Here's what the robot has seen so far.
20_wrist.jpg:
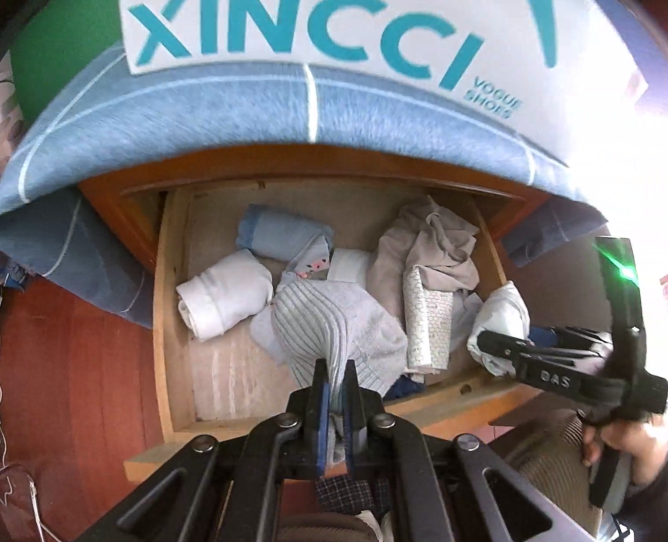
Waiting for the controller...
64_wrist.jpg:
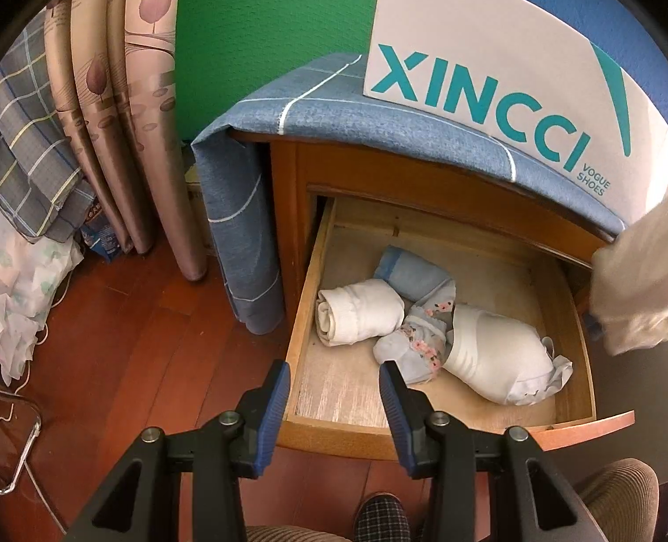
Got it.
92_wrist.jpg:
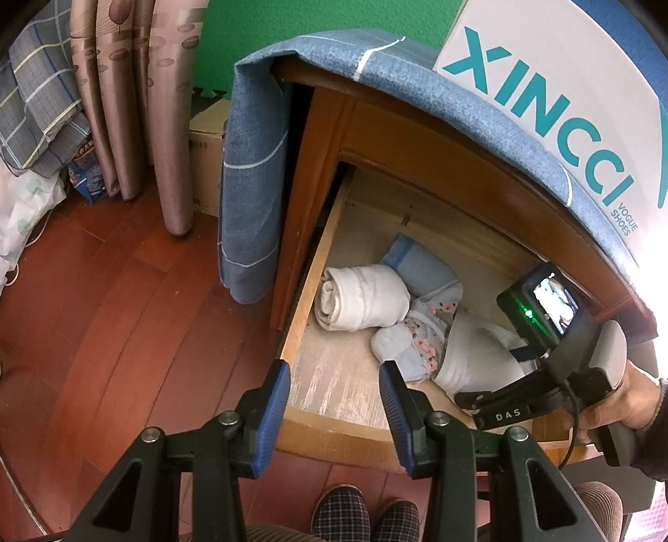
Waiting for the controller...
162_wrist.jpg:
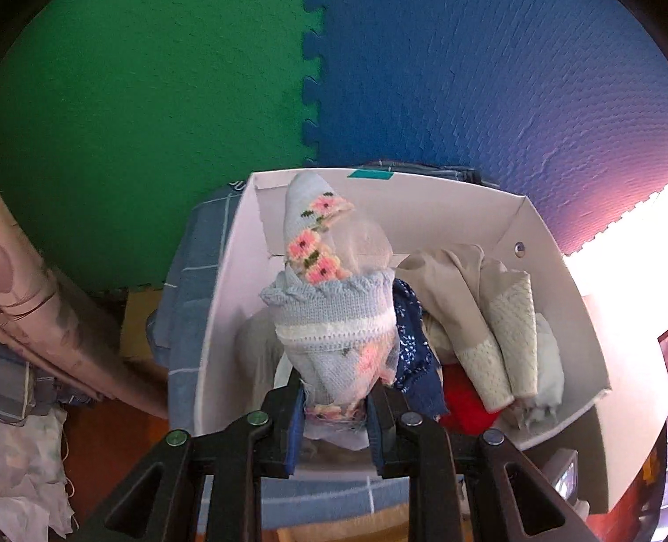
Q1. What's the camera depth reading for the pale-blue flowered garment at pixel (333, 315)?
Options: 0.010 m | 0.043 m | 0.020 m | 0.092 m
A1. 0.092 m

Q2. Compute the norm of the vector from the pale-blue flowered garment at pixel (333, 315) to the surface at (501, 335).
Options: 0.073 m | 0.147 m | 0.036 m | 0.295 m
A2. 0.147 m

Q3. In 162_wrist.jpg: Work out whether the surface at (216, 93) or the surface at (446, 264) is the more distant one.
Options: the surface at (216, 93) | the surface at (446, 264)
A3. the surface at (216, 93)

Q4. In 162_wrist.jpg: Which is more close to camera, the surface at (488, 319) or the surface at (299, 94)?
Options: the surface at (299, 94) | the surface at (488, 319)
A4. the surface at (488, 319)

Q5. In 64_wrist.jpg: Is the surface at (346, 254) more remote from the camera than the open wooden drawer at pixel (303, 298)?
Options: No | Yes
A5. Yes

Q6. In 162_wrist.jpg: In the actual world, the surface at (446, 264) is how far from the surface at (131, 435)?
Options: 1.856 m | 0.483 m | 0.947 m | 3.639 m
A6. 0.947 m

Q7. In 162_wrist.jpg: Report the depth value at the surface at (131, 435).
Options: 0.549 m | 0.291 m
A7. 0.549 m

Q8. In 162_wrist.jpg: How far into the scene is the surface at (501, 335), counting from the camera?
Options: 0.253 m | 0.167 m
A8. 0.167 m

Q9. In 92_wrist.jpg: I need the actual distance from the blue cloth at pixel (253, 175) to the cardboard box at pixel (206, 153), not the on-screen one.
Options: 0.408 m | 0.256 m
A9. 0.408 m

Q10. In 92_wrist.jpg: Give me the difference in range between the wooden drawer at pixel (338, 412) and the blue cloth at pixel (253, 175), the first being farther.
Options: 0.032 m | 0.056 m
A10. 0.056 m

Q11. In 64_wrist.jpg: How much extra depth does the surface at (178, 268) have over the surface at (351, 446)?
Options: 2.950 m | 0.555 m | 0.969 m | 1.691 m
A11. 0.555 m

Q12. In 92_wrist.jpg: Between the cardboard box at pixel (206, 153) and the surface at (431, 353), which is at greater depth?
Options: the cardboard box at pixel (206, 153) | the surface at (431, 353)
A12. the cardboard box at pixel (206, 153)

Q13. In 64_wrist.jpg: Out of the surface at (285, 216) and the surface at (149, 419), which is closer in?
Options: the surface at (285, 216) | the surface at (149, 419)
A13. the surface at (285, 216)

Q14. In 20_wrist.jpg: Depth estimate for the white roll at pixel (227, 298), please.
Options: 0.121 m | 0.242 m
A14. 0.242 m

